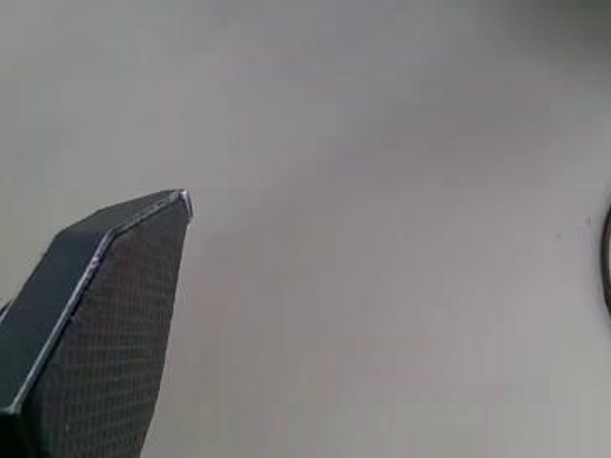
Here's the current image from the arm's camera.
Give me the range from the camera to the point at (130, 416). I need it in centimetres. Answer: It's 7.9 cm away.
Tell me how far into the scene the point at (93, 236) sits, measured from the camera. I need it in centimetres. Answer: Roughly 7.7 cm from the viewpoint.
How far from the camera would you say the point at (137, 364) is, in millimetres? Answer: Looks like 81 mm.
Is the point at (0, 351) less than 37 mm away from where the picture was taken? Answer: No.
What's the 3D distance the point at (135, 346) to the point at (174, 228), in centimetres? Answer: 2.1 cm
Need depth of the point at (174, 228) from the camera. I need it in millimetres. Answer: The camera is 96 mm from the point at (174, 228).
